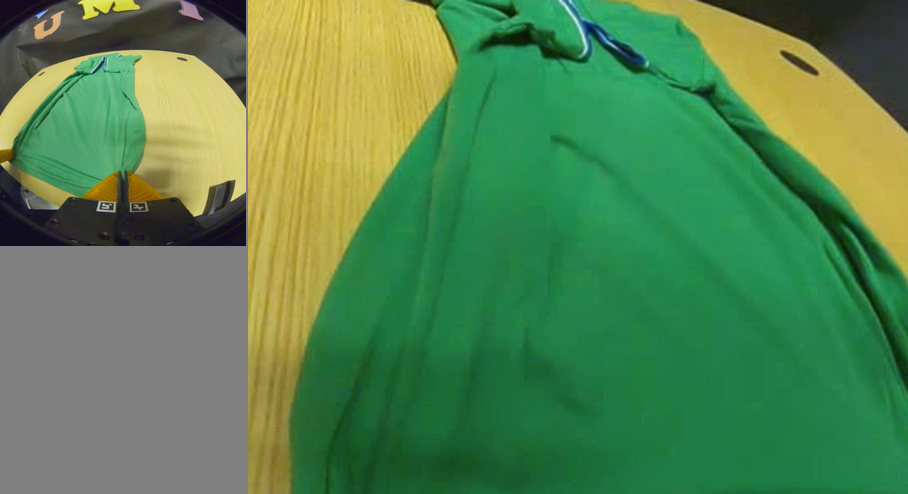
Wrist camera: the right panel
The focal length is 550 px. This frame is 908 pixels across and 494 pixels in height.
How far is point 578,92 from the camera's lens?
0.29 m

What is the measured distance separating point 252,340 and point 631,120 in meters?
0.23

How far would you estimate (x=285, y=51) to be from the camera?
9.16 inches

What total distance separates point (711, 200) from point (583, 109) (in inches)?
3.22

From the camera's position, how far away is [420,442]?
130 millimetres

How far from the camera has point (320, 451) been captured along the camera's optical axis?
11.7 cm

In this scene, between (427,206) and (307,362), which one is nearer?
(307,362)

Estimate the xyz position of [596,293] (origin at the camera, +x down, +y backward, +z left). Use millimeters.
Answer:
(18, -194, -7)

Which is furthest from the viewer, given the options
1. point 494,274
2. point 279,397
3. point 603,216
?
point 603,216

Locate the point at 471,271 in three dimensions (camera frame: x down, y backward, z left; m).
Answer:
(0.009, -0.173, 0.035)

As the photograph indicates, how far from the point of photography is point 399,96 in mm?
235

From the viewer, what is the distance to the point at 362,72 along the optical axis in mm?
239

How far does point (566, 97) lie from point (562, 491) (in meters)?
0.21

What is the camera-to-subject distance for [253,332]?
13.1 centimetres

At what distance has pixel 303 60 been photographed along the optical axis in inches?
9.09

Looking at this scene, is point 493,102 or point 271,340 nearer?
point 271,340

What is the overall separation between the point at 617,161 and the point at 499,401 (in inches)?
5.78

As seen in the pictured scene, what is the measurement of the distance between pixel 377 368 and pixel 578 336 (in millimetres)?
68

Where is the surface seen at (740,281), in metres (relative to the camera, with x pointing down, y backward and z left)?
(0.014, -0.234, -0.075)

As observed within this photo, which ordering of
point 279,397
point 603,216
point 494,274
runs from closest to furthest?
point 279,397 → point 494,274 → point 603,216

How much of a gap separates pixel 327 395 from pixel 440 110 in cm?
15.6

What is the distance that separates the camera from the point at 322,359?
0.436 ft
